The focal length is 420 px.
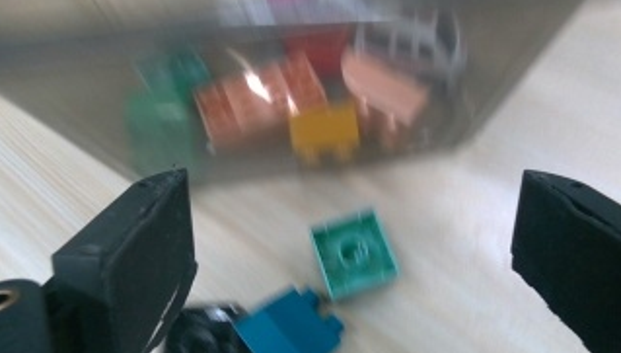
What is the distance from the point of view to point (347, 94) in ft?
0.50

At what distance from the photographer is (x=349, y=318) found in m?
0.20

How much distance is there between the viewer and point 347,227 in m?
0.20

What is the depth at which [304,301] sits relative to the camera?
0.607ft

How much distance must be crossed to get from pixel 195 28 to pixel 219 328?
0.407ft

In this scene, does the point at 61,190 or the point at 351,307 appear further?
the point at 61,190

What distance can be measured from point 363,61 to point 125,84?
0.244ft

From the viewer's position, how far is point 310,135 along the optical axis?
0.18 metres

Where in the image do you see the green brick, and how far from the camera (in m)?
(353, 252), 0.193 m

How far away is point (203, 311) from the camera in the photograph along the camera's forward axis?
17.9cm

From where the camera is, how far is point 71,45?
10.3cm

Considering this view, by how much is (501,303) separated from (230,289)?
4.98 inches

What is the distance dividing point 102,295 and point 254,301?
0.476ft

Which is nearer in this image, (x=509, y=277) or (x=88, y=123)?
(x=88, y=123)

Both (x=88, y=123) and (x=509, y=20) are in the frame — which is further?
(x=88, y=123)

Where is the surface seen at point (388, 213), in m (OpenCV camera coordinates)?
(0.040, 0.019, 0.216)

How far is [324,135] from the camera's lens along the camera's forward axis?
0.18 metres

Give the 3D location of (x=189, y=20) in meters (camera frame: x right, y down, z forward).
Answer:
(-0.030, -0.038, 0.103)
